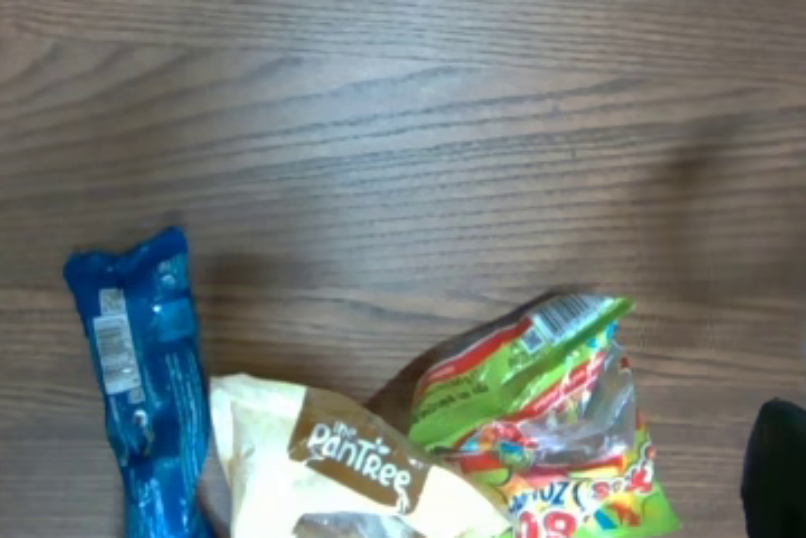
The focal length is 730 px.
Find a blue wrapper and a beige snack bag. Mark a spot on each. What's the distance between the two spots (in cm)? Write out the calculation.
Blue wrapper: at (128, 285), depth ≈ 34.7 cm
Beige snack bag: at (352, 514), depth ≈ 35.1 cm
Gap in the image plane ≈ 15.4 cm
Depth gap = 35.1 - 34.7 = 0.4 cm
Total distance = √(gap in the image plane² + depth gap²) = √(15.4² + 0.4²) = 15.4 cm
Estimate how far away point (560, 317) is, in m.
0.383
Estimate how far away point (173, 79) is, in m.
0.366
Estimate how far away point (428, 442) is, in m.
0.361
